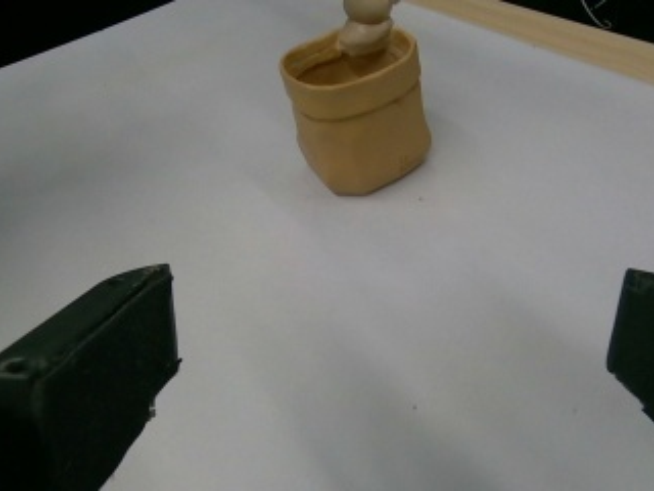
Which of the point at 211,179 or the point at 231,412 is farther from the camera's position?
the point at 211,179

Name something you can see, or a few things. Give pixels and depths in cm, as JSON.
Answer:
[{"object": "cup", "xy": [354, 109], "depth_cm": 23.3}]

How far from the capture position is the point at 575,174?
263mm

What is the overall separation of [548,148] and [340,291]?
16.8 cm

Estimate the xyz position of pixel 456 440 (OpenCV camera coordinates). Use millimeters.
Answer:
(53, 80, 179)

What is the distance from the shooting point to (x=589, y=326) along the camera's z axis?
0.199m

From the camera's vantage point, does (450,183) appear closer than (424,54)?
Yes

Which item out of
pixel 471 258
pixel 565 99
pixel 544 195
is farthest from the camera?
pixel 565 99

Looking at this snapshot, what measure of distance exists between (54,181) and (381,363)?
11.53 inches

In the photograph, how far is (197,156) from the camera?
0.337 m

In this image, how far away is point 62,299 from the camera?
0.879 ft

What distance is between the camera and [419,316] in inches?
8.63

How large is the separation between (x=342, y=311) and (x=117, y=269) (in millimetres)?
145

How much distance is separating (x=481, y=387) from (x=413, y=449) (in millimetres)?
40

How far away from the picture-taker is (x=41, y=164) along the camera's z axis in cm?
36.7

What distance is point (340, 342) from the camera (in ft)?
0.714

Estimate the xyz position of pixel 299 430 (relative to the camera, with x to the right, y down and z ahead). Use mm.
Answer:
(-12, 80, 194)

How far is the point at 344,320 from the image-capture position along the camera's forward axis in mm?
225
